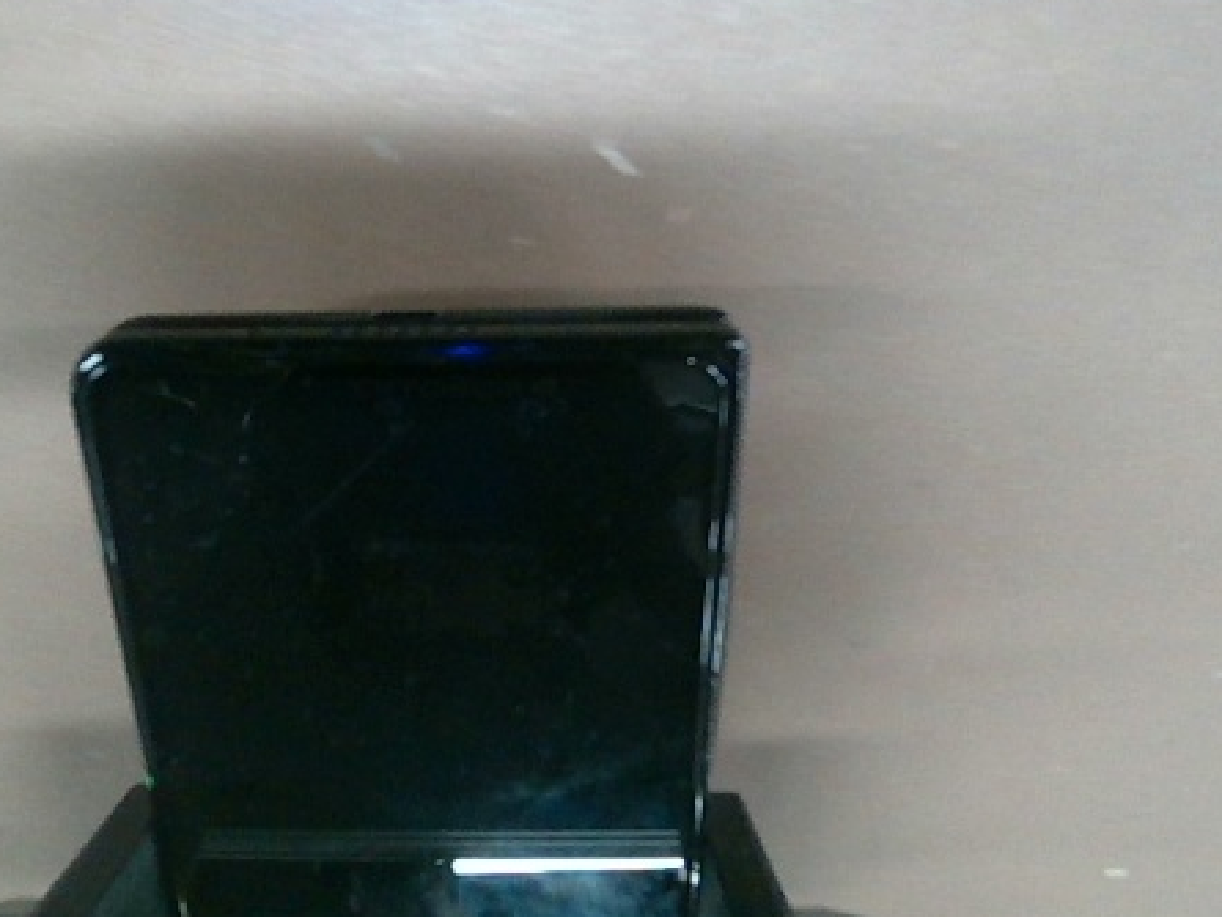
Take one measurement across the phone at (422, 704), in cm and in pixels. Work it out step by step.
Actual span ~ 6.7 cm
Opposite edges: (135, 704), (712, 704)
Apparent span = 712 - 135 = 577 px
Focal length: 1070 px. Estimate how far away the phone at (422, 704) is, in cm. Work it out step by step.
Distance from the camera = focal length * actual span / apparent span = 1070 * 6.7 / 577 = 12.4 cm
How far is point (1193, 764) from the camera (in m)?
0.159
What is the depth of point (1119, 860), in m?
0.164
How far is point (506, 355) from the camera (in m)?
0.108
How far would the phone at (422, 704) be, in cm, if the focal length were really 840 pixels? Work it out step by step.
Distance from the camera = focal length * actual span / apparent span = 840 * 6.7 / 577 = 9.8 cm
